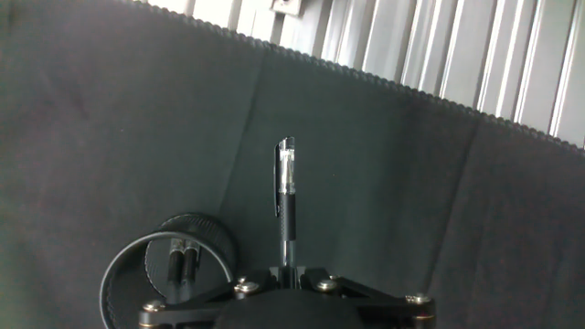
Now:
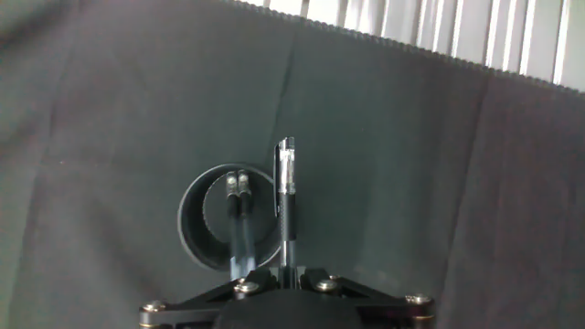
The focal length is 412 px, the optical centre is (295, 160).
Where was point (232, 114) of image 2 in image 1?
[186, 151]
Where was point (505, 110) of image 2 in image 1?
[492, 161]
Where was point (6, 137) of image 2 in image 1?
out of view
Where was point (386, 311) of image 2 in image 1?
on the gripper
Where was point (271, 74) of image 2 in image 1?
[234, 108]
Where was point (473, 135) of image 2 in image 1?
[455, 188]
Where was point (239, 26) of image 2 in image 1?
[198, 50]
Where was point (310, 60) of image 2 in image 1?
[278, 94]
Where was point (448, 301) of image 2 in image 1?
out of view
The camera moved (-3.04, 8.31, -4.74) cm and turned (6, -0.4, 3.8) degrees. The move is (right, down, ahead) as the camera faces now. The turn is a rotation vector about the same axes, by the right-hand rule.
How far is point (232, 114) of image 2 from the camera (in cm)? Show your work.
In image 1: (186, 151)
Lens distortion: small
Corrected for the turn = (186, 151) rotated by (-6, 0.4, -3.8) degrees = (190, 201)
Parallax in y = 201 − 114 = 87 px
Pixels from centre = 201 − 160 = 41 px
Depth = (focal length × move down − pixels from centre × move ahead) / parallax = (412 × 8.31 − 41 × (-4.74)) / 87 = (3423.72 − (-194.34)) / 87 = 3618.06 / 87 = 41.6 cm
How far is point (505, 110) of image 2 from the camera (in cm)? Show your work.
In image 1: (492, 161)
Lens distortion: small
Corrected for the turn = (492, 161) rotated by (-6, 0.4, -3.8) degrees = (497, 191)
Parallax in y = 191 − 110 = 81 px
Pixels from centre = 191 − 160 = 31 px
Depth = (focal length × move down − pixels from centre × move ahead) / parallax = (412 × 8.31 − 31 × (-4.74)) / 81 = (3423.72 − (-146.94)) / 81 = 3570.66 / 81 = 44.1 cm
